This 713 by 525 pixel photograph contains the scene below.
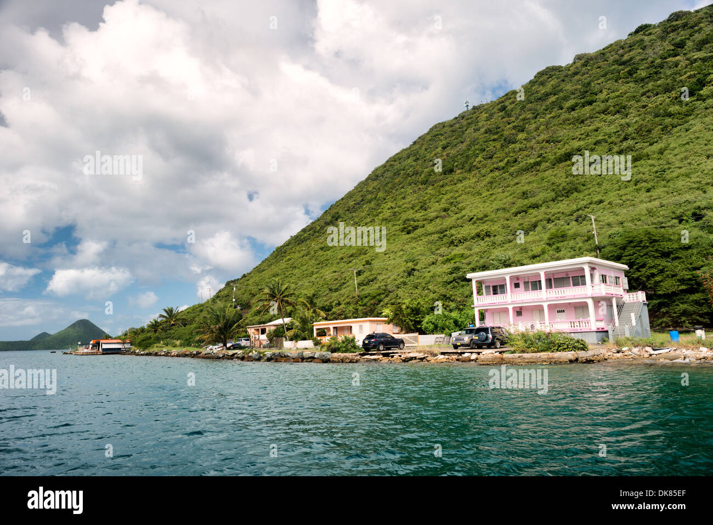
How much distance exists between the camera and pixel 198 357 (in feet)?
211

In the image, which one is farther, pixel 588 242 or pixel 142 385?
pixel 588 242

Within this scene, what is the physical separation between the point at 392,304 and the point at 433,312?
9432mm

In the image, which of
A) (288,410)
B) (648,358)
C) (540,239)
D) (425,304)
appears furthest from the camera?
(540,239)

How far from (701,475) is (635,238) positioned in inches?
1716

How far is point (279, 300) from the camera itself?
198 feet

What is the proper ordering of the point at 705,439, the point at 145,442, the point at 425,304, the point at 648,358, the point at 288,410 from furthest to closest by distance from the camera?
the point at 425,304
the point at 648,358
the point at 288,410
the point at 145,442
the point at 705,439

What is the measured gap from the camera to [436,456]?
9312mm

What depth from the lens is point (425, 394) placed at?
1802 centimetres

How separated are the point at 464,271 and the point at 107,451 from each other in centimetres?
5385

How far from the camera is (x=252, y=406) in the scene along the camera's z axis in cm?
1712

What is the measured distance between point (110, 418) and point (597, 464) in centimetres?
1660

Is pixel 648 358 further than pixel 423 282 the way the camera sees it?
No

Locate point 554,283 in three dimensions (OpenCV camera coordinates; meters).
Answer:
(19.26, 2.08, 39.03)

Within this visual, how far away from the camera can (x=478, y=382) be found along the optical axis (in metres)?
20.9

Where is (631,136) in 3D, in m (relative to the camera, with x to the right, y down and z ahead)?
(52.89, -24.26, 77.06)

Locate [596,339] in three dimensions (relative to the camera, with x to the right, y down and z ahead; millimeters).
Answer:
(19646, 6332, 32812)

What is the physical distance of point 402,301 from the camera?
2178 inches

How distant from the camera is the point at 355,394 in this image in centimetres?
1912

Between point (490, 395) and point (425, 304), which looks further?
point (425, 304)

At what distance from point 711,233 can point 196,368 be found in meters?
55.2

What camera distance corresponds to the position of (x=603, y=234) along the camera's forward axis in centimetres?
5056

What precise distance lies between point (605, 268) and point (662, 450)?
110 ft
